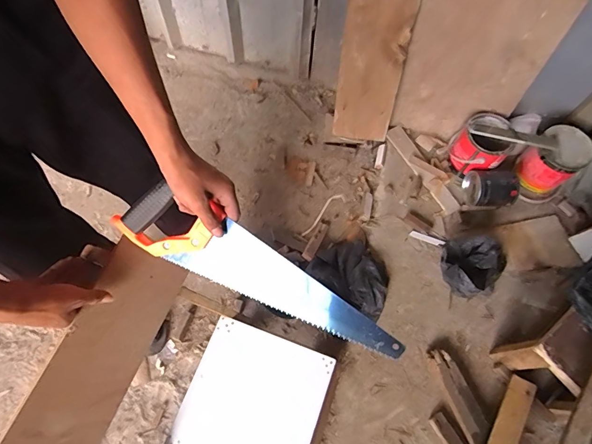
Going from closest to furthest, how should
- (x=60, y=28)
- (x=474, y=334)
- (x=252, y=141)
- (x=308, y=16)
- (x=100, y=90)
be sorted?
(x=60, y=28) → (x=100, y=90) → (x=474, y=334) → (x=308, y=16) → (x=252, y=141)

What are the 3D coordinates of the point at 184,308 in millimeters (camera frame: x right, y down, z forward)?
(-310, 242, 1047)

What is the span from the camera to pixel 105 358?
1.965ft

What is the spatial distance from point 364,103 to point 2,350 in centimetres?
124.9

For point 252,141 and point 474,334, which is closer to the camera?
point 474,334

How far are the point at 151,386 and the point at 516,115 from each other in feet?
4.527

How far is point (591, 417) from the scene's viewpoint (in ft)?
2.341

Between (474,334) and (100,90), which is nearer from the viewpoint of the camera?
(100,90)

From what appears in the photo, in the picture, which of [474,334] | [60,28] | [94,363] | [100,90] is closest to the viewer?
[60,28]

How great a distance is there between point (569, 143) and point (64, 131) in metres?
1.330

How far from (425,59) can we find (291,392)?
101.8 cm

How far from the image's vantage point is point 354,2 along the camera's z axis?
925mm

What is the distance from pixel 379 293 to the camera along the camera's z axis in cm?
101.9

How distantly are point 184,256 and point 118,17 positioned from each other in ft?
0.986

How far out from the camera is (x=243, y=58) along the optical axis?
4.457 feet

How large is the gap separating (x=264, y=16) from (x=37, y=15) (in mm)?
908

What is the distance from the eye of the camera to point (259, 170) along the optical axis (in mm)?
1315

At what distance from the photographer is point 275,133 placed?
1.321 metres

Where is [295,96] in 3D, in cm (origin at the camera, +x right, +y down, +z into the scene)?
(-0.2, -46.6, 139.6)

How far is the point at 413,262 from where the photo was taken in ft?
3.630

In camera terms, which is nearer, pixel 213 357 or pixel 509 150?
pixel 213 357

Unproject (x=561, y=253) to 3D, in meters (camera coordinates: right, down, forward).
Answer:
(0.803, 0.095, 1.119)

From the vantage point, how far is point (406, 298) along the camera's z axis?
42.45 inches
